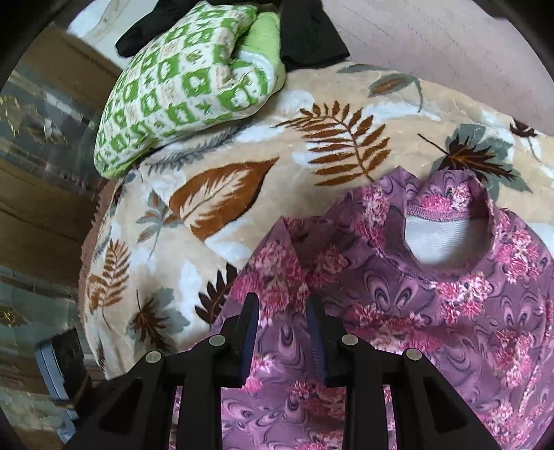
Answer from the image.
**Camera distance of the blanket near [215, 193], in m?**
0.268 m.

**Who's farther from the camera here, the point at [223, 144] or the point at [274, 150]?**
The point at [223, 144].

**The point at [110, 273] and the point at [382, 160]: which one is nearer to the camera?**
The point at [382, 160].

**How far is the point at [361, 121] from me, looking through this camera, in m?**
0.220 m.

